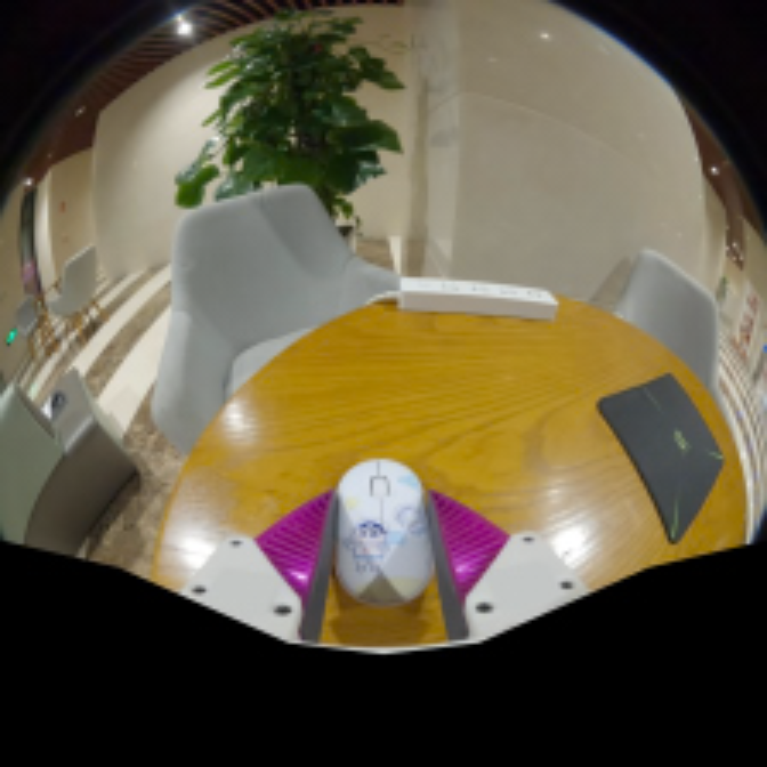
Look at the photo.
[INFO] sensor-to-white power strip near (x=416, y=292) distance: 15.1 inches
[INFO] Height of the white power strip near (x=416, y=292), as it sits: 1.2 inches
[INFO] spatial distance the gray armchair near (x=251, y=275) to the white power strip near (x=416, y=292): 24.8 inches
